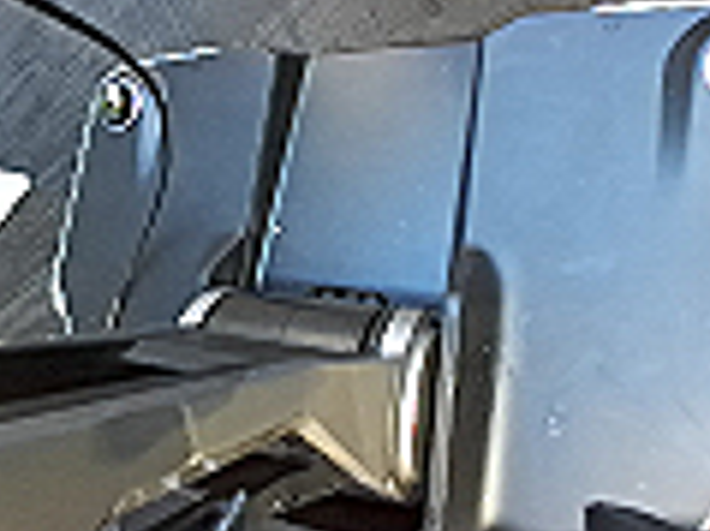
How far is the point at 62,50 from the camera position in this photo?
0.979 m

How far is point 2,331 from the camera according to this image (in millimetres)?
965

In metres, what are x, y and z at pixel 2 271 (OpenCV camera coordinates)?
(-0.689, 0.012, 0.978)

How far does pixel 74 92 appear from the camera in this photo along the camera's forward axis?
0.954 meters

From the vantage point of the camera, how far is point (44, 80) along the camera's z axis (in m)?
0.988

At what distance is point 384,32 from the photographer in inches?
29.49

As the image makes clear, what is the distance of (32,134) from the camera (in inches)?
38.90

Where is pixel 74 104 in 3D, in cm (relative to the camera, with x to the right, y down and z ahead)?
(-52.6, -30.3, 95.1)

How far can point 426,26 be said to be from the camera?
0.729 m

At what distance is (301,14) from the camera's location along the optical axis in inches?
31.55

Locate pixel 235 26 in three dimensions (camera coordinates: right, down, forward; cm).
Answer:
(-19.5, -38.9, 84.3)

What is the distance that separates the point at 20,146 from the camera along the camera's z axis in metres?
0.997
